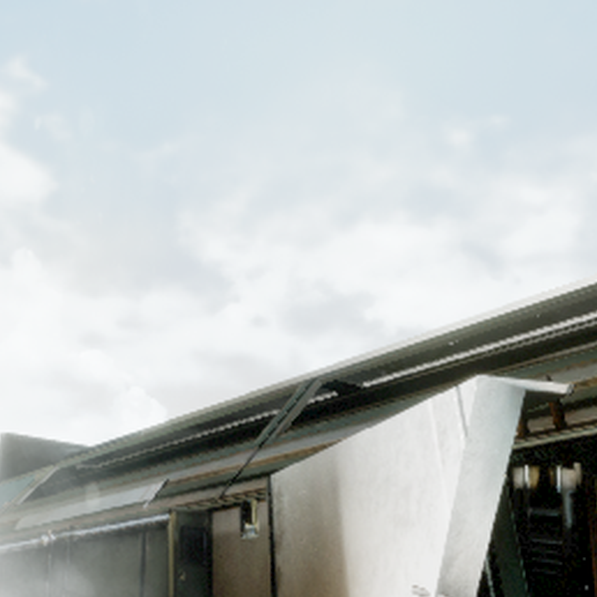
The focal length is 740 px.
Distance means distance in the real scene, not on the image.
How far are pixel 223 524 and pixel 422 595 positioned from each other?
6.50 ft

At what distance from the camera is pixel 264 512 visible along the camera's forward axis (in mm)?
3838

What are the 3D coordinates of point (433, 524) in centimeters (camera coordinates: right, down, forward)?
(35, 62, 227)

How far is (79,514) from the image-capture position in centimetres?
548

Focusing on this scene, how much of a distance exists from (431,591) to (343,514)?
20.9 inches

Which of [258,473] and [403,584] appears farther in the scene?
[258,473]

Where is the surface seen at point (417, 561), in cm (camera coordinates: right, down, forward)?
(31, 74, 233)

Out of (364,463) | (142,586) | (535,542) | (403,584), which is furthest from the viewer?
(142,586)

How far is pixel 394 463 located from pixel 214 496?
6.92 feet

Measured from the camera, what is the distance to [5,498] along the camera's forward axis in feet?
24.2

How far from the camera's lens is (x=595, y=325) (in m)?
4.45

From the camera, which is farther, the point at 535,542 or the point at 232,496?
the point at 232,496

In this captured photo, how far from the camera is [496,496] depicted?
7.36 feet

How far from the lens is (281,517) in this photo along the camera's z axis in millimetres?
3202

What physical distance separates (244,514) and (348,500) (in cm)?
138

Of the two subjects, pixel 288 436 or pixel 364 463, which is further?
pixel 288 436

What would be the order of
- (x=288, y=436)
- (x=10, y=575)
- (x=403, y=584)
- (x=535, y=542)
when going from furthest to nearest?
1. (x=10, y=575)
2. (x=288, y=436)
3. (x=535, y=542)
4. (x=403, y=584)

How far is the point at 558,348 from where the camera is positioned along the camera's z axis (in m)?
4.78

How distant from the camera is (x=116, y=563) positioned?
4257 millimetres

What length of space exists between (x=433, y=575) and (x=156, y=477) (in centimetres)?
331

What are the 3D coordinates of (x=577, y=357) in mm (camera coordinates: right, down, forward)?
(1138, 229, 3416)

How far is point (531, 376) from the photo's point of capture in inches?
138

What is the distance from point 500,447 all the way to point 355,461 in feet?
2.07
